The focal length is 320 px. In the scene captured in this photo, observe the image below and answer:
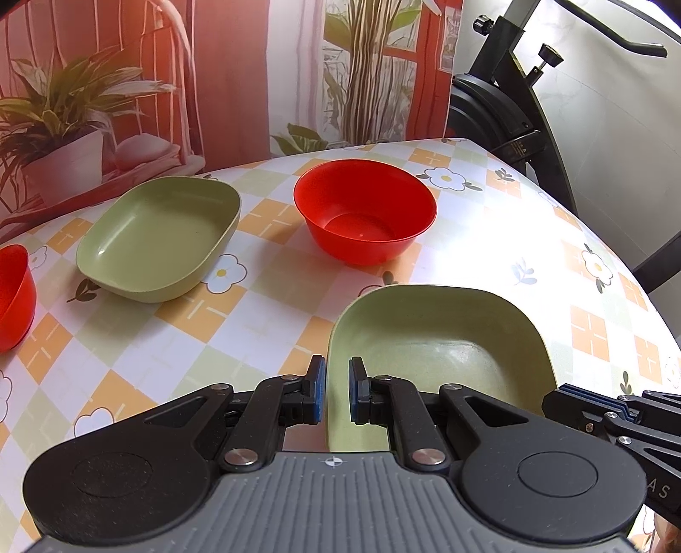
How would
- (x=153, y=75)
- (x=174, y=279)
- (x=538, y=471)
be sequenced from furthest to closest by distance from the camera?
(x=153, y=75), (x=174, y=279), (x=538, y=471)

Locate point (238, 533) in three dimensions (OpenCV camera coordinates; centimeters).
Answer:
(-1.5, 3.9, 3.8)

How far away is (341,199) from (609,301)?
33.1cm

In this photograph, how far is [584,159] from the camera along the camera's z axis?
0.66 meters

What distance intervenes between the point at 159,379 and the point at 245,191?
22.1cm

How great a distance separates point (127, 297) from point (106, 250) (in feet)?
0.28

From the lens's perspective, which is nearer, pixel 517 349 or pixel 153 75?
pixel 517 349

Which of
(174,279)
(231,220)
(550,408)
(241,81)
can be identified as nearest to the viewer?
(550,408)

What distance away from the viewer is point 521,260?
29.4 cm

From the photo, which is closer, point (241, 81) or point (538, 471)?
point (538, 471)

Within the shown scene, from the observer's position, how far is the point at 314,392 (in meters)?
0.11

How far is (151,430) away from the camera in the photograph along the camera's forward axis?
0.06 metres

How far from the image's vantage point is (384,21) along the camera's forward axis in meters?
0.40

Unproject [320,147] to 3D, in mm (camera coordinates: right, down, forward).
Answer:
(-26, -253, 541)

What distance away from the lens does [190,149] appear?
431mm

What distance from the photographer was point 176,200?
0.29m

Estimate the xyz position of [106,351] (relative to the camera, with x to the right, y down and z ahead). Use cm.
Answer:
(-17.6, 5.0, 19.7)

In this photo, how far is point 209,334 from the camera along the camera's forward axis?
0.717ft

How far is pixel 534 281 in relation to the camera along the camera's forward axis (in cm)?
27.6

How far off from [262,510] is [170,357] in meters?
0.19

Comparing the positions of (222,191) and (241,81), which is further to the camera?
(241,81)

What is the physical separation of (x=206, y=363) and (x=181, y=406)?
134 mm

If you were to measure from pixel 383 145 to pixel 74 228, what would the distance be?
0.44 m
